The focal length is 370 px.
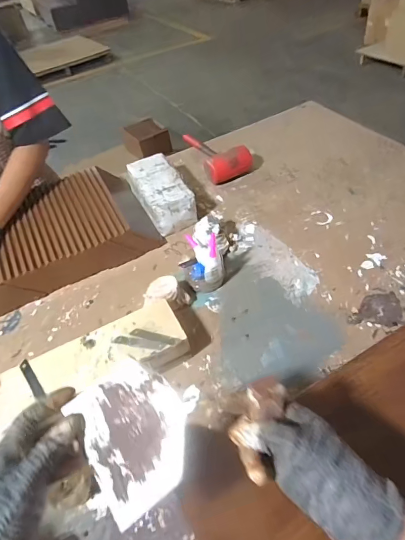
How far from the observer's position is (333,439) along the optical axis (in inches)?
12.23

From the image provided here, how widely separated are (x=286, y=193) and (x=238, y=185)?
5.62 inches

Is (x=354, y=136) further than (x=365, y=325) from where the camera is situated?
Yes

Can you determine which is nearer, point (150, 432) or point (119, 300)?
point (150, 432)

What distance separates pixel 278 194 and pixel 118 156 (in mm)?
2056

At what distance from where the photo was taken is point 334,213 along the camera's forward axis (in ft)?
3.176

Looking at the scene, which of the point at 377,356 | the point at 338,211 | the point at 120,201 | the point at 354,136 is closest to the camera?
the point at 377,356

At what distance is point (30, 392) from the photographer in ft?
2.094

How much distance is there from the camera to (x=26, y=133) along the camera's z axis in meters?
0.907

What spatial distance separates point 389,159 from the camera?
3.547ft

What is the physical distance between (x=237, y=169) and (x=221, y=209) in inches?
5.30

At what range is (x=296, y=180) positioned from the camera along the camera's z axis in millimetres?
1069

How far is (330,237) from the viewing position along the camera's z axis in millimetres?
906

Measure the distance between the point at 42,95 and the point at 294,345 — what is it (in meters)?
0.797

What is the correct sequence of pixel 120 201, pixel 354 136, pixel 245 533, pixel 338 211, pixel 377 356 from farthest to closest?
pixel 354 136
pixel 120 201
pixel 338 211
pixel 377 356
pixel 245 533

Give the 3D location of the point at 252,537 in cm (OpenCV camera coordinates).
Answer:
(4.9, 26.2, 37.3)

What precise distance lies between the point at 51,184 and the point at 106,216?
22.5 centimetres

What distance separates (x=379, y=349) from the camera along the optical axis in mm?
519

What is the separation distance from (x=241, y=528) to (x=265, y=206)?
2.548 ft

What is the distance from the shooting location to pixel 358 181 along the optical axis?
3.396ft

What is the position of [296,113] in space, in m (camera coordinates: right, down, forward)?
(0.326, -0.542, 1.278)

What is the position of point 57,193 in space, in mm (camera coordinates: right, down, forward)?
(-376, -200, 970)

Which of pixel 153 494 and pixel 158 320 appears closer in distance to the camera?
pixel 153 494
